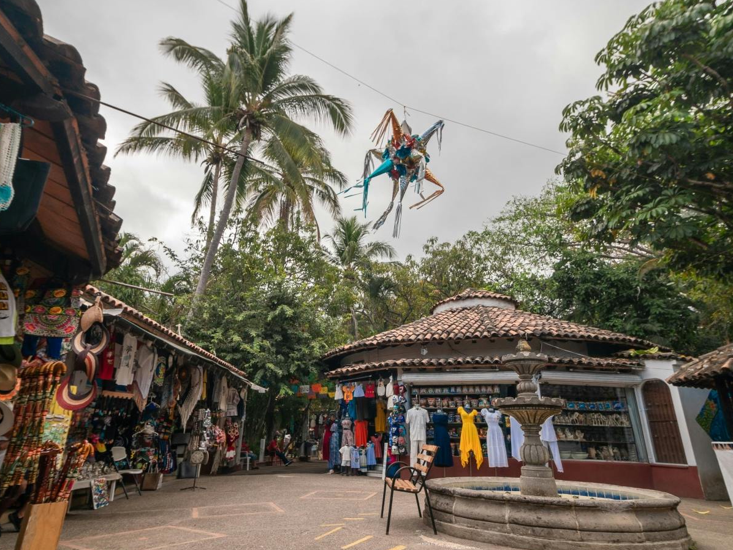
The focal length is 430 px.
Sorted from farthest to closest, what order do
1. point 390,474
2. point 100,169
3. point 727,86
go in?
1. point 727,86
2. point 390,474
3. point 100,169

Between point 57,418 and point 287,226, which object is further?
point 287,226

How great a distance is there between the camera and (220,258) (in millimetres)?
16688

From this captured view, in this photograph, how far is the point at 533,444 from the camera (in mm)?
6359

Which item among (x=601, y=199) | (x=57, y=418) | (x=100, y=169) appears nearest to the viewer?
(x=100, y=169)

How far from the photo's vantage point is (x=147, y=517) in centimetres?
661

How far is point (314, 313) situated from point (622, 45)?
38.7 feet

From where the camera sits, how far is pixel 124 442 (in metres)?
9.06

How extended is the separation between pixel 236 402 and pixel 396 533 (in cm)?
868

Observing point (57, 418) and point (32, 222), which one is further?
point (57, 418)

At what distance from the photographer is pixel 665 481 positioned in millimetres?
10775

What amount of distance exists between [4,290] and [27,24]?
2.60 meters

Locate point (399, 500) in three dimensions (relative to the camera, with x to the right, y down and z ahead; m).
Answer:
(0.66, 4.68, 8.86)

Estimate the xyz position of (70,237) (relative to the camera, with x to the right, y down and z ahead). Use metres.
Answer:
(-2.93, -0.36, 4.16)

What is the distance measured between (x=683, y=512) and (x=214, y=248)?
13866 mm

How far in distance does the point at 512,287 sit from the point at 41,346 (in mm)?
19094

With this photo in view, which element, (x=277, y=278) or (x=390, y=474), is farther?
(x=277, y=278)

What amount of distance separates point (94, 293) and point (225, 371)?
230 inches

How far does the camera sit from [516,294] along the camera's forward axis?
20.0 metres

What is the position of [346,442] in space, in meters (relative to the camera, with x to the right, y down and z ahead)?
(-0.67, 5.42, 13.74)

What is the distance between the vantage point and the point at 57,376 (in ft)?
14.0

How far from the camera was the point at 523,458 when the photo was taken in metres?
6.39

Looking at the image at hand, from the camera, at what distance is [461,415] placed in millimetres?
11151
